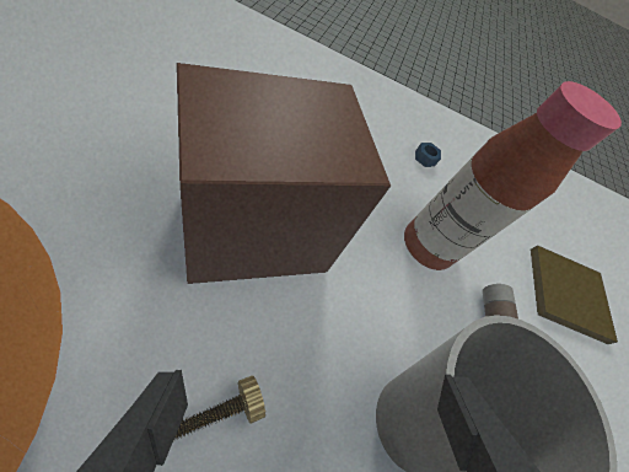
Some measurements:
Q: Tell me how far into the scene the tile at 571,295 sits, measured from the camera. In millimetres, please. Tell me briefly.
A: The tile at 571,295 sits about 254mm away.
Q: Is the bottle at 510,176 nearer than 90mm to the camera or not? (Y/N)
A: N
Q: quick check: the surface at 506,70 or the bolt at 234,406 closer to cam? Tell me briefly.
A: That would be the bolt at 234,406.
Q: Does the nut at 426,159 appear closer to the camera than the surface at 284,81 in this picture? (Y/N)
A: N
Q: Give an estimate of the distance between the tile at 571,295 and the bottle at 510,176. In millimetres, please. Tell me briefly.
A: Best guess: 150mm.
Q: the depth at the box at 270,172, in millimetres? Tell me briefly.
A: That's 126mm.
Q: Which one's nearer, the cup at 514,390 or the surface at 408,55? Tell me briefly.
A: The cup at 514,390 is closest.
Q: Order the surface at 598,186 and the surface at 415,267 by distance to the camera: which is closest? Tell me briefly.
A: The surface at 415,267 is the nearer one.
